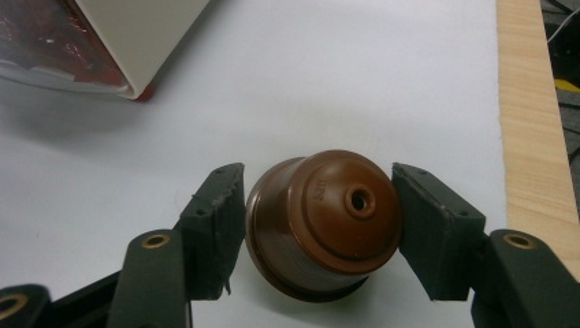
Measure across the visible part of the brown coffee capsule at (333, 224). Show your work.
Real size ≈ 4.8 cm
Edge pixels: (248, 244), (400, 209)
Size in the image = √((400 - 248)² + (244 - 209)²) = 156 px
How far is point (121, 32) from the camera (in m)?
0.125
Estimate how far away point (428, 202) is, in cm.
7.5
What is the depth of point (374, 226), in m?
0.081
